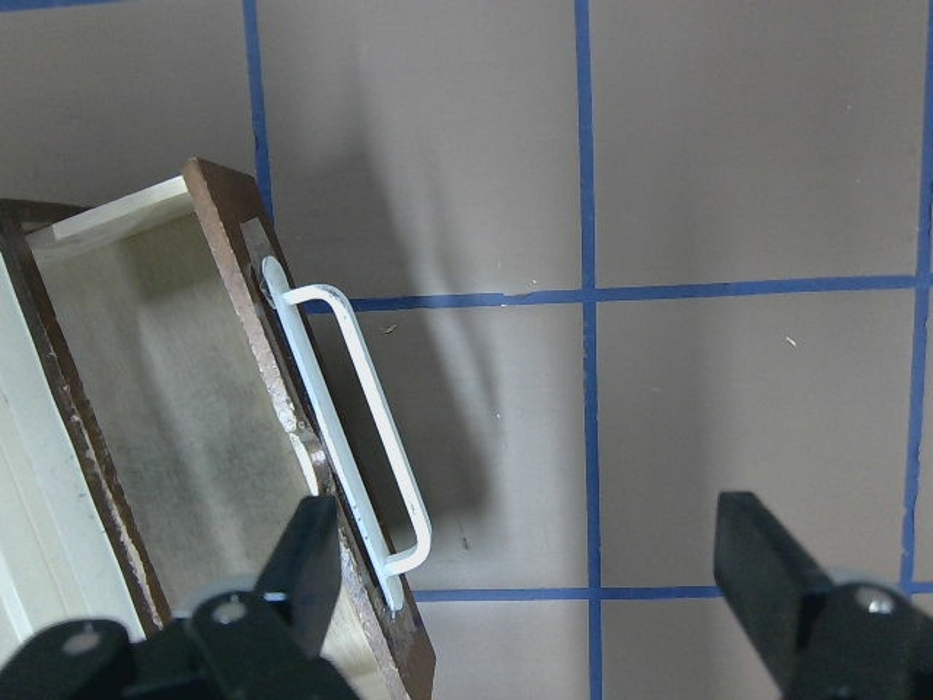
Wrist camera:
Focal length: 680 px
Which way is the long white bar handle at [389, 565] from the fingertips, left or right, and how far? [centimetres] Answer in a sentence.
The lateral shift required before the jaws line up with the long white bar handle at [389, 565] is 6.6 centimetres left.
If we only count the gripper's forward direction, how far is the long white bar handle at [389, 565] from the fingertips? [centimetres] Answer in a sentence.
Projected onto the approach axis, the distance from the fingertips to the long white bar handle at [389, 565] comes to 20.0 centimetres.
